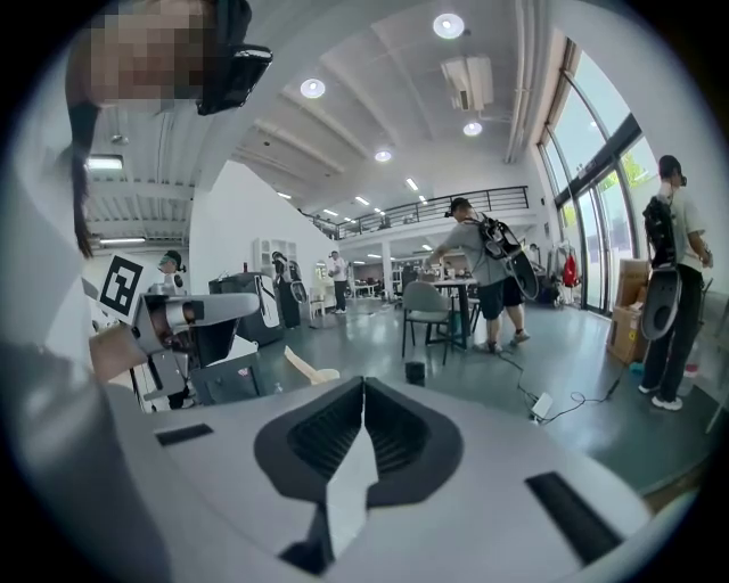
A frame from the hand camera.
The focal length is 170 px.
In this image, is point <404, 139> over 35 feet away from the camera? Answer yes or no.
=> no
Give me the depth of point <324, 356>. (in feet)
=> 6.1
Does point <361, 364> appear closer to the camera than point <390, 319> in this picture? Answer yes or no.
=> yes
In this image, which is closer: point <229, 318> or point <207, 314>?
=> point <207, 314>
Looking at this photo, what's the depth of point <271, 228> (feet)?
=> 11.3
